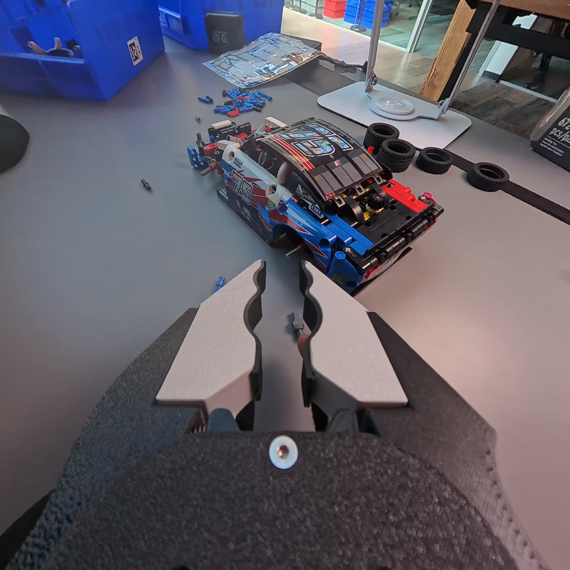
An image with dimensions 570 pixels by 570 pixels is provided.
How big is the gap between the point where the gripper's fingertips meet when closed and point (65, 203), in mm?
253

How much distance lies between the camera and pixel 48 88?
353 millimetres

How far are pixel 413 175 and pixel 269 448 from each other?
0.352 meters

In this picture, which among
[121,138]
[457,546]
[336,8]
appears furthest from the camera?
[336,8]

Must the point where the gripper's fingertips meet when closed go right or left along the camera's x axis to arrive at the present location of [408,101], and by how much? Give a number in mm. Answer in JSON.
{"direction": "right", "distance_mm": 210}

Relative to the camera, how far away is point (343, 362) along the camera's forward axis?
7.4cm

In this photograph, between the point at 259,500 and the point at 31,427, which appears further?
the point at 31,427

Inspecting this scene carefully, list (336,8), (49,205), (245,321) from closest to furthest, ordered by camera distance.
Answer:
(245,321) < (49,205) < (336,8)

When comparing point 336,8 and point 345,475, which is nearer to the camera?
point 345,475

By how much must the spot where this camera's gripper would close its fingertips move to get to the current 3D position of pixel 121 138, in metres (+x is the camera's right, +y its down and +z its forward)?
(-0.216, -0.179, 0.164)

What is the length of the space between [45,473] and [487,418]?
262 mm

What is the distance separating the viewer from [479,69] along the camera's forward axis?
8.813 ft

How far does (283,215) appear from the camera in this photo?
193mm

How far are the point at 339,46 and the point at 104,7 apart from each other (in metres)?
3.807

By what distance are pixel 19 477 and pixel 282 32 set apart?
4520 millimetres

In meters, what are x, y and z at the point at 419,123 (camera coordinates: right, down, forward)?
(0.215, -0.258, 0.381)

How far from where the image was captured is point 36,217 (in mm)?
231

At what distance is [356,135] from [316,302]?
358 millimetres

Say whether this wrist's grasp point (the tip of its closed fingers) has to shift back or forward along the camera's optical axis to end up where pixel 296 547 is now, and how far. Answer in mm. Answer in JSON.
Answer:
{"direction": "back", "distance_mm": 114}

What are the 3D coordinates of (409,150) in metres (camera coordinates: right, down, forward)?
(0.156, -0.168, 0.301)

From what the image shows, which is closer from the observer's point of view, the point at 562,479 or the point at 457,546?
the point at 457,546

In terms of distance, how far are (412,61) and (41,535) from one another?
4147 millimetres

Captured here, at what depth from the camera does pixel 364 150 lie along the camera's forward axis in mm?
206

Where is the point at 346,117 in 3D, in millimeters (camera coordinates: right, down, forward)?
(99, -271, 387)

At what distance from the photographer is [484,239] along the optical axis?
9.79 inches

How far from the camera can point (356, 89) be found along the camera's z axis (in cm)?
44.6

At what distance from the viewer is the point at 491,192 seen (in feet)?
0.967
